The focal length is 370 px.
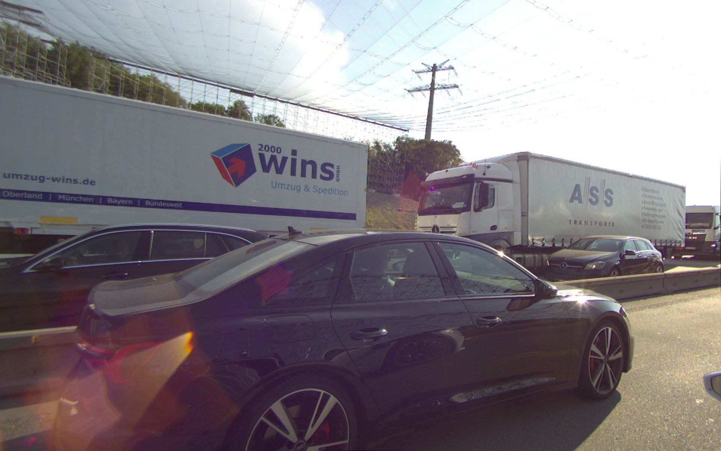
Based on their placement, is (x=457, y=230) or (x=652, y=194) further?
(x=652, y=194)

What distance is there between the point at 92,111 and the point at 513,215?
36.9 ft

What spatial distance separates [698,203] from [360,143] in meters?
24.7

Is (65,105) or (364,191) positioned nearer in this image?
(65,105)

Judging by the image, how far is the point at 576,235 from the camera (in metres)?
13.9

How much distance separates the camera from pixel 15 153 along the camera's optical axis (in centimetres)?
602

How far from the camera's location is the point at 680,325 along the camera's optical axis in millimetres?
6011

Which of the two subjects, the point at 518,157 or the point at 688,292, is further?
the point at 518,157

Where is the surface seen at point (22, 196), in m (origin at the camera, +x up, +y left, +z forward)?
(0.50, 5.64, 6.12)

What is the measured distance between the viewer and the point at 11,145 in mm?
6019

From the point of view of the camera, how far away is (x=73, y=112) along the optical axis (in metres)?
6.42

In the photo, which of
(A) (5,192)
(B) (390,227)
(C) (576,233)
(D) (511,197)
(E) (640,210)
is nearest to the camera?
(A) (5,192)

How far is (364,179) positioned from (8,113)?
6809 mm

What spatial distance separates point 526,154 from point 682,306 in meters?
6.14

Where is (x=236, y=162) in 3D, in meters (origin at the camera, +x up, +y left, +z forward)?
(1.35, 2.70, 7.88)

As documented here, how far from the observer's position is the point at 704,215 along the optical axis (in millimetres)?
23057

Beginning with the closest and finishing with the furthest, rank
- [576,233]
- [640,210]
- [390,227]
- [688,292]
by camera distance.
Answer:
[688,292] < [576,233] < [640,210] < [390,227]

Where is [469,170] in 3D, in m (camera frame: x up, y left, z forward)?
(1.69, -3.22, 11.16)

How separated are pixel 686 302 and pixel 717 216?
2062 centimetres

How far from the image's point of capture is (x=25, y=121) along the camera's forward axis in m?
6.10

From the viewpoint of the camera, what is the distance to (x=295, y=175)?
8.57m

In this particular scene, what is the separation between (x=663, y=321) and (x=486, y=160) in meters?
6.96

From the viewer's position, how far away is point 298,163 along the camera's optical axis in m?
8.60
